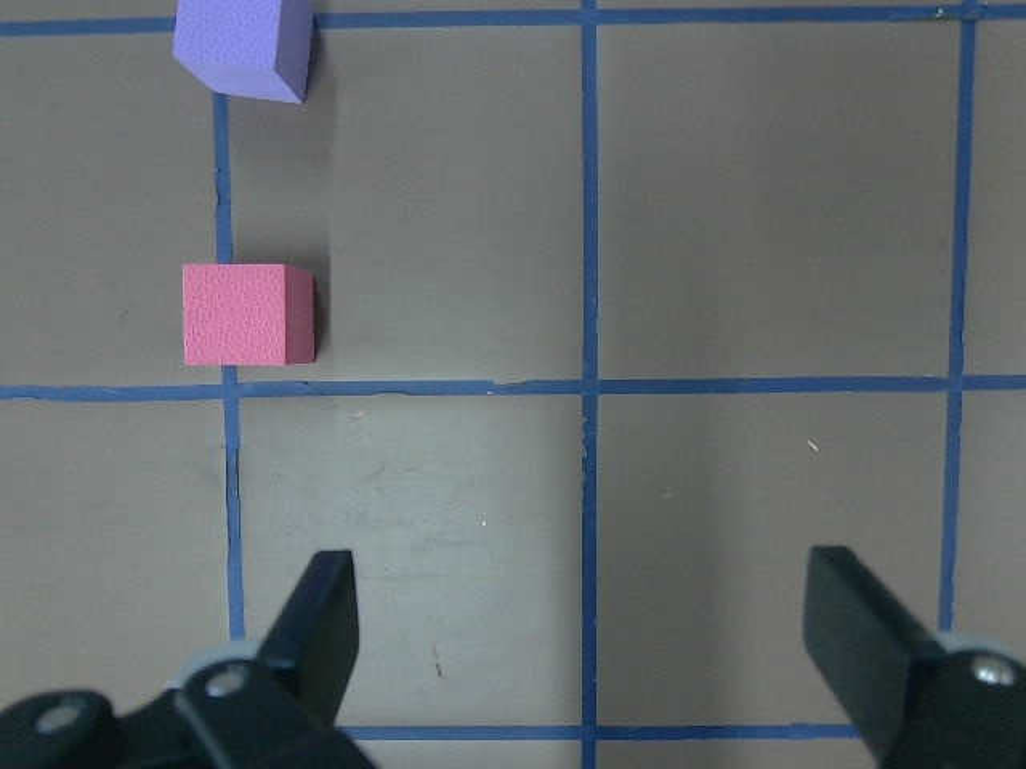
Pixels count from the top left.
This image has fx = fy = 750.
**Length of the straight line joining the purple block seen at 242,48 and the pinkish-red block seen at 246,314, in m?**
roughly 0.150 meters

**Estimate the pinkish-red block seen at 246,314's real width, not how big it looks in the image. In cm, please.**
roughly 7.8 centimeters

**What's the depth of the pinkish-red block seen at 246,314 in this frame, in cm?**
roughly 43.9 centimeters

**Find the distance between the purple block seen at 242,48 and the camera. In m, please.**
roughly 0.423 meters

